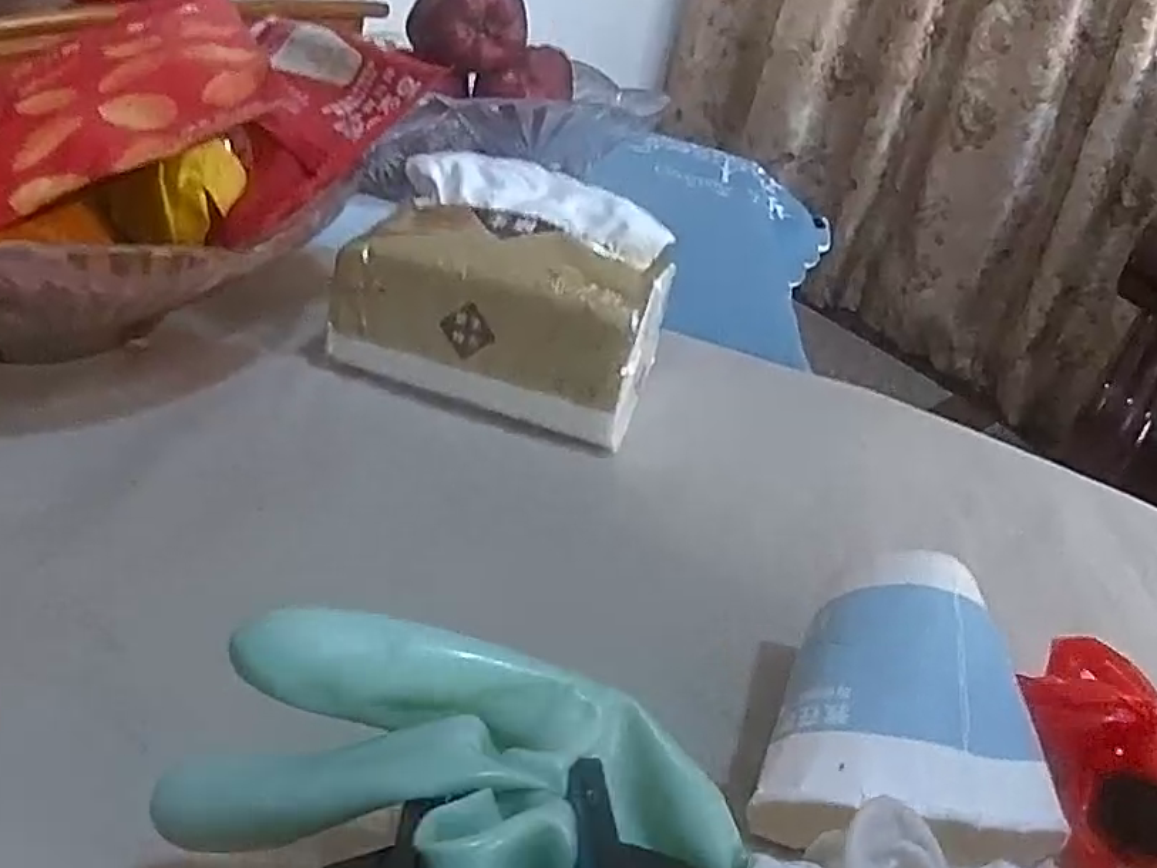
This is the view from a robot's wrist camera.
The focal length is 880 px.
Quick one: the tissue box at x=490, y=309 or the soft green rubber glove at x=474, y=720, which is farther out from the camera? -> the tissue box
I'd like the real length of the tissue box at x=490, y=309, please. -> roughly 12cm
What distance is there between the tissue box at x=490, y=309 and the soft green rubber glove at x=474, y=720? -> roughly 21cm
